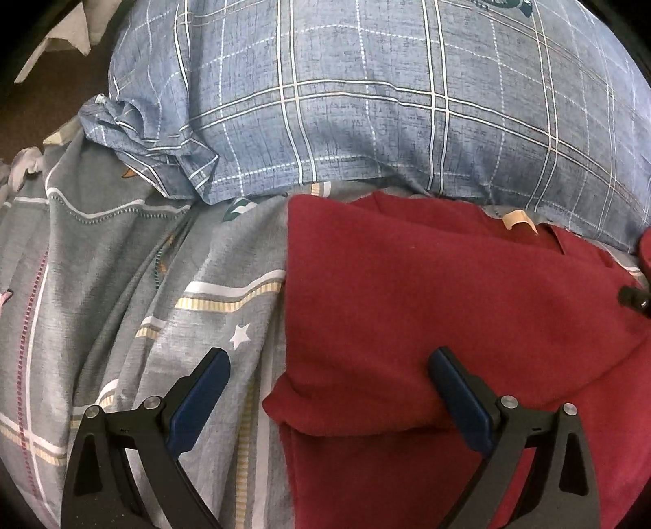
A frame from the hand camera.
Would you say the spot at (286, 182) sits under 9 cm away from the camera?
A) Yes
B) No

B)

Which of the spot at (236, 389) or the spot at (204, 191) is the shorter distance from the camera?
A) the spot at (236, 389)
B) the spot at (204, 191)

A)

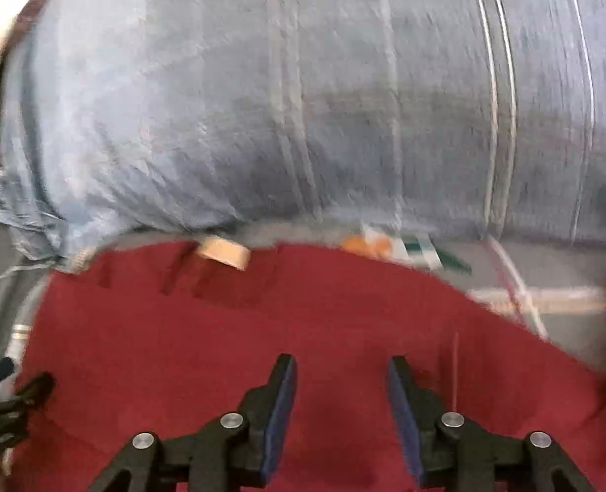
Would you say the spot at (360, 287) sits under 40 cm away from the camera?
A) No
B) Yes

B)

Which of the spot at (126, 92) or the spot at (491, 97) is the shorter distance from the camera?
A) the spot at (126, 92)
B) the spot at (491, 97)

B)

